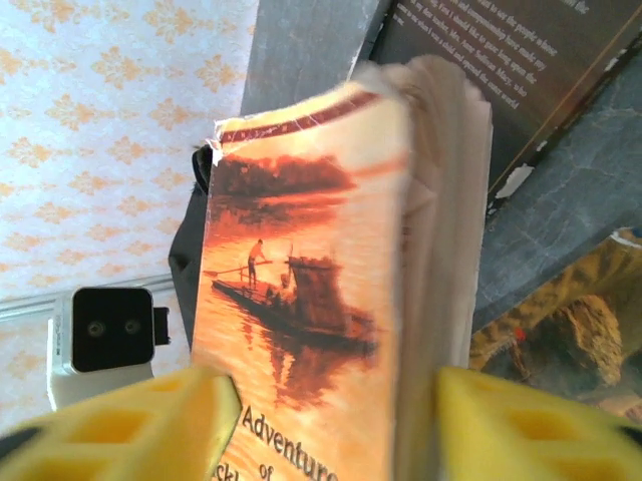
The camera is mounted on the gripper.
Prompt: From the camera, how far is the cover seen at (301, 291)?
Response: 11.5 cm

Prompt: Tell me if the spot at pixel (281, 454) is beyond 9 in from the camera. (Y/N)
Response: N

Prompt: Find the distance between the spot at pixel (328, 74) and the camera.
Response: 34.4 cm

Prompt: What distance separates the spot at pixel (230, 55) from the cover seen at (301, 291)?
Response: 50.1 cm

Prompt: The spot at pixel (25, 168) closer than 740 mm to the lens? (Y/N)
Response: Y

